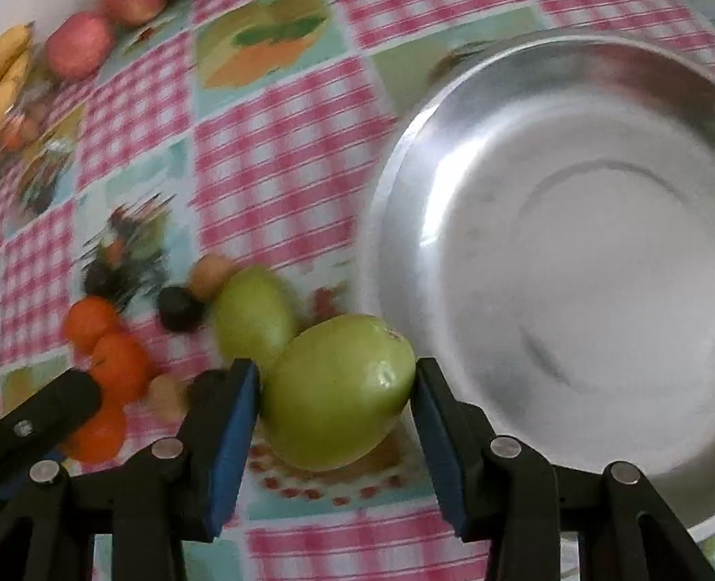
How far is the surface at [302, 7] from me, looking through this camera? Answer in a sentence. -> The z-distance from the camera to the surface at [302, 7] is 10.0 inches.
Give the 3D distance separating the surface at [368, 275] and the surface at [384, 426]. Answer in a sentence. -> Measured point to point, the surface at [368, 275] and the surface at [384, 426] are 2.5 inches apart.
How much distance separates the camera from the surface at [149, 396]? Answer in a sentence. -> Measured from the camera, the surface at [149, 396] is 7.5 inches away.
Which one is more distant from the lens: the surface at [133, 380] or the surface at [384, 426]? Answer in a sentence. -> Comparing how far the surface at [133, 380] and the surface at [384, 426] are from the camera, the farther is the surface at [133, 380].
